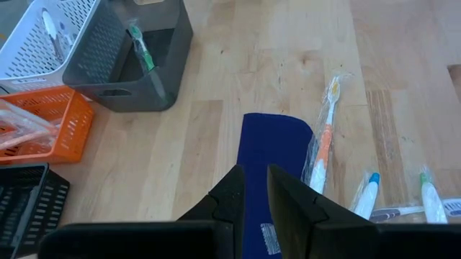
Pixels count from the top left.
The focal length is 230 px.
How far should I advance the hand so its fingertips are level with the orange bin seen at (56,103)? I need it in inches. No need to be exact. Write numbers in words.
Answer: ten inches
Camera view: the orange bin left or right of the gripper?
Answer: left
